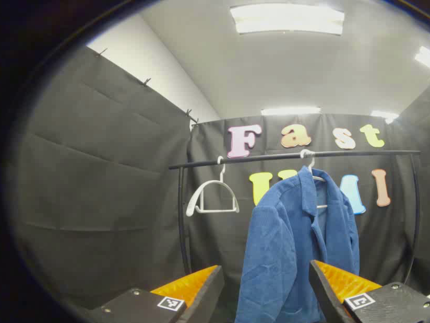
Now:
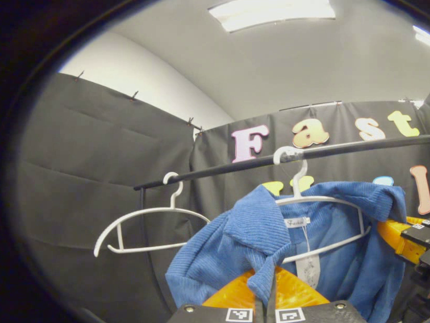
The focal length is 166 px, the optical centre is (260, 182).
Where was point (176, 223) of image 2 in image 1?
[174, 205]
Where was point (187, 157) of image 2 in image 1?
[184, 146]
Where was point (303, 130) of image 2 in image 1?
[290, 133]
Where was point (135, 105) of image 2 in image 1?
[146, 92]
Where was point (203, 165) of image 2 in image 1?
[201, 154]
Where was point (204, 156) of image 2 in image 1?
[202, 146]
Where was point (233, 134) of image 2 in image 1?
[230, 129]
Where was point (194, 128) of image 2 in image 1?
[191, 120]
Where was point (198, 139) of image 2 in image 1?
[194, 130]
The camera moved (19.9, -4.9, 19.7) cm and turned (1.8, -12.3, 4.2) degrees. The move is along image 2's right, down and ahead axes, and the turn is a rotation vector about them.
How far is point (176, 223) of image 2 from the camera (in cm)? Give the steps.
Same point in image 1: (174, 205)
Lens distortion: too large to triangulate
Depth by eye: about 96.7 cm
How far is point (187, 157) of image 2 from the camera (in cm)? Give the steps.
Same point in image 1: (184, 146)
Lens distortion: too large to triangulate
Depth by eye: about 120.7 cm
